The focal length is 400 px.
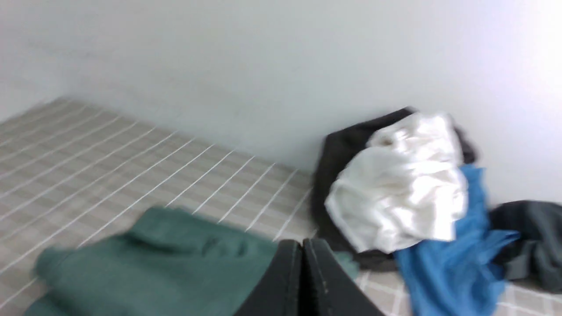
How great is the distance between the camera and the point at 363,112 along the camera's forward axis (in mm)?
685

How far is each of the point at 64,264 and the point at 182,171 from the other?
345 mm

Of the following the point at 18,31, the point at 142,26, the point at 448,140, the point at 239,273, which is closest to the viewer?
the point at 239,273

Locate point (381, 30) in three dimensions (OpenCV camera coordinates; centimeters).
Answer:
(14.0, -20.5, 60.6)

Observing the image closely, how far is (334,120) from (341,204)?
0.612 feet

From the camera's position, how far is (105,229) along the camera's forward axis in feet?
1.999

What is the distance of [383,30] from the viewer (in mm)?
605

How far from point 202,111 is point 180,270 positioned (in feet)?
1.367

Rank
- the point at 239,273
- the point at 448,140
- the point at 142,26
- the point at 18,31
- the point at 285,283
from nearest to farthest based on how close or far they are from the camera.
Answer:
the point at 285,283 < the point at 239,273 < the point at 448,140 < the point at 142,26 < the point at 18,31

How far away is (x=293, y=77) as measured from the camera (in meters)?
0.708

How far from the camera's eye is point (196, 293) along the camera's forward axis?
471 millimetres

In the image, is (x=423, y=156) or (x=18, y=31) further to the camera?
(x=18, y=31)

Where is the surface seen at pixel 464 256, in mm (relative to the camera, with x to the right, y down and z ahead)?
(243, 127, 556)

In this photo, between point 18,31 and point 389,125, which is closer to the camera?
point 389,125

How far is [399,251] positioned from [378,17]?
346 millimetres

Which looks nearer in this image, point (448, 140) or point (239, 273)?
point (239, 273)

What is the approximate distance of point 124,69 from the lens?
2.854ft

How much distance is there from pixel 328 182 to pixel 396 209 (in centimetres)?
13.2

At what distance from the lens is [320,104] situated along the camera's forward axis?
2.342 feet

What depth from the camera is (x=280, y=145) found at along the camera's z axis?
2.590ft

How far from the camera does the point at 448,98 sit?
2.025 ft

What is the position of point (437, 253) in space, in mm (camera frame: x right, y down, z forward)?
(206, 124, 557)

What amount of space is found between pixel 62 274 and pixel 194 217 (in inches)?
8.37
